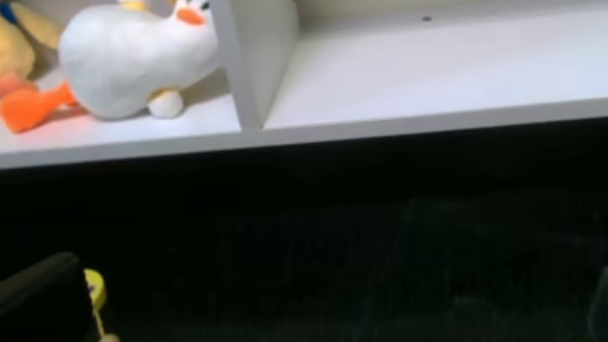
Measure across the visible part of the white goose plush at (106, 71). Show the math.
True size ≈ 7.3 cm
Edges: (99, 5), (112, 116)
Size in pixels = √((112 − 99)² + (116 − 5)²) = 112 px
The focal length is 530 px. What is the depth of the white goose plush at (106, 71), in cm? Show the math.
Distance = focal length × true size / size in pixels = 530 × 7.3 / 112 = 34.5 cm
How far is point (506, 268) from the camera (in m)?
0.312
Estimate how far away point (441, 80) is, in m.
0.338
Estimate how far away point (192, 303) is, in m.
0.326
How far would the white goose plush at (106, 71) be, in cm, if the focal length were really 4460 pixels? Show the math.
Distance = focal length × true size / size in pixels = 4460 × 7.3 / 112 = 290.7 cm
